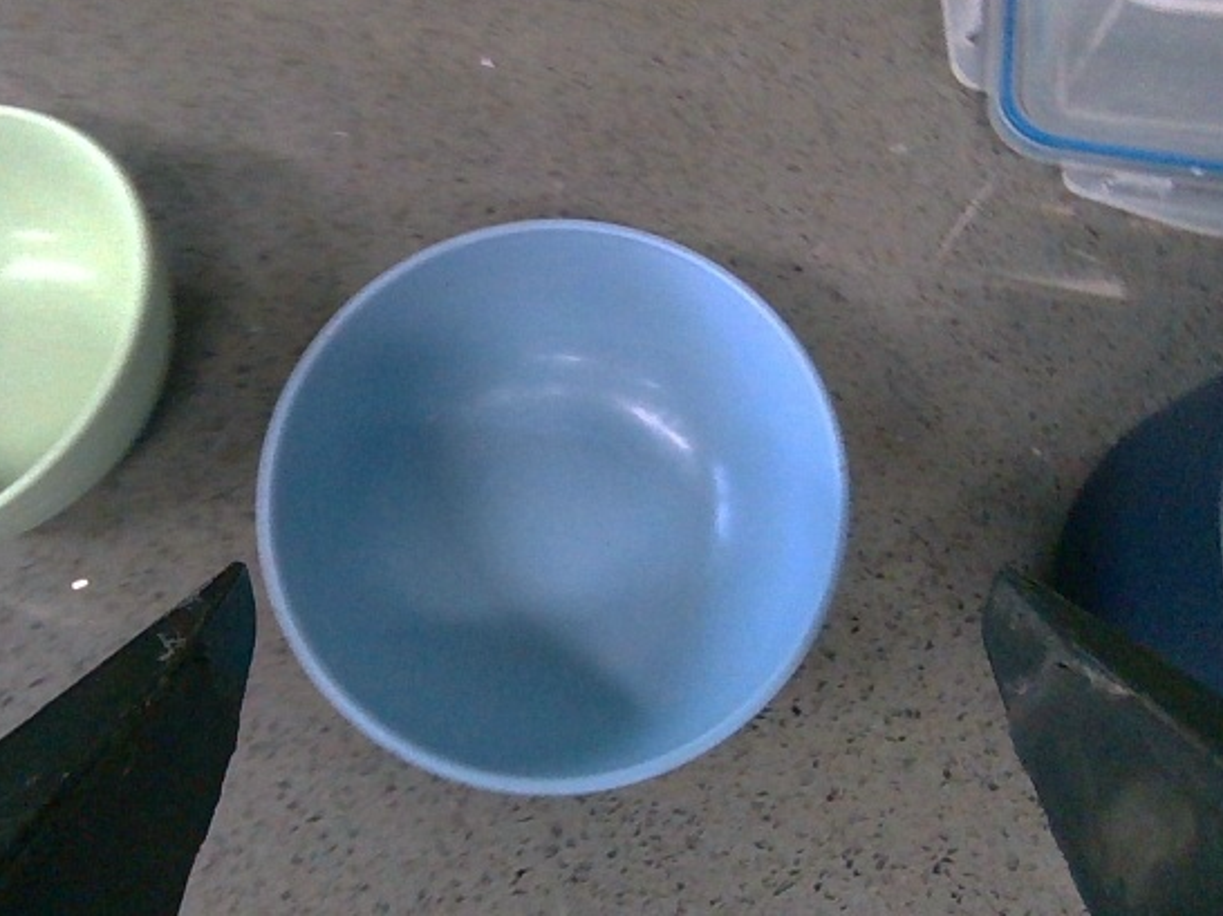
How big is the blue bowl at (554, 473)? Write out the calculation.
Physical span ≈ 13.1 cm
Edges: (258, 508), (845, 508)
Span in pixels = 845 - 258 = 587 px
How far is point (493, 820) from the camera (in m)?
0.229
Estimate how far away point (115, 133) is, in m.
0.323
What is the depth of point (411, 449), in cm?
25.0
